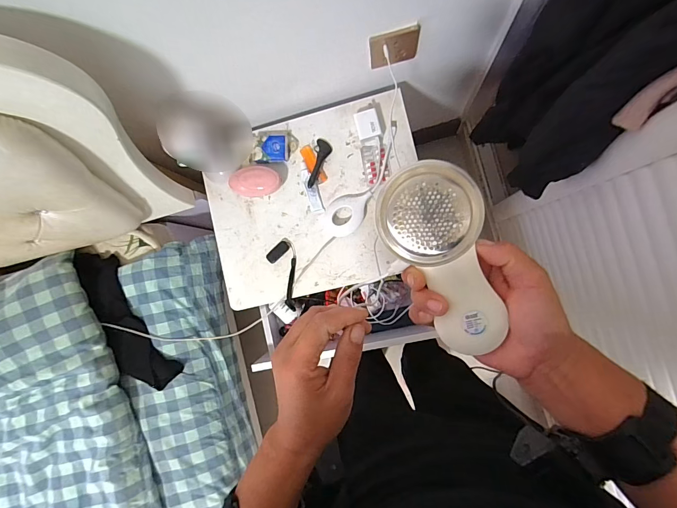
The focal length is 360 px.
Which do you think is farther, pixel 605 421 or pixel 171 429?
pixel 171 429

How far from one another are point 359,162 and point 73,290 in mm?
677

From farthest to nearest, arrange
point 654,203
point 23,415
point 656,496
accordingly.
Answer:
point 23,415 → point 654,203 → point 656,496

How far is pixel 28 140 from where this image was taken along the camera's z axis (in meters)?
0.451

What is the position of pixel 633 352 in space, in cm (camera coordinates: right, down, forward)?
(47.5, 15.9, 58.3)

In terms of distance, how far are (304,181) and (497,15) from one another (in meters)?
0.480

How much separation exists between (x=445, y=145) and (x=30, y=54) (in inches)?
40.06

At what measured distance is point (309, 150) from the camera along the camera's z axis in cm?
77.7

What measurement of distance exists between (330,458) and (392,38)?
669mm

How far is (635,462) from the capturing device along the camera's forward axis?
0.236m

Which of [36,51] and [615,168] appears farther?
[615,168]

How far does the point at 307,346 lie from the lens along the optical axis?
0.262 m

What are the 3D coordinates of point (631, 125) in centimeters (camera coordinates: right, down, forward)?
(35.3, -15.5, 43.8)

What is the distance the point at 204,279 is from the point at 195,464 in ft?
1.339

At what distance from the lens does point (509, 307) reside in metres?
0.264

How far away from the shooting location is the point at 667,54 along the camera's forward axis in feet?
1.179

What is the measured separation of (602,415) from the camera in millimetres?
246

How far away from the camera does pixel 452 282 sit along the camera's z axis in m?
0.273

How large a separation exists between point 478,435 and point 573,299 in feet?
1.468

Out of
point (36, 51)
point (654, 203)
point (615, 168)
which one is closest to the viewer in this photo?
point (36, 51)

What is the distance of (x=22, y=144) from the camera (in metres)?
0.444

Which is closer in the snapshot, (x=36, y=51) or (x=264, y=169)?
(x=36, y=51)

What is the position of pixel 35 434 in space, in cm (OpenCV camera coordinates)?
(-63.7, 37.9, 76.0)
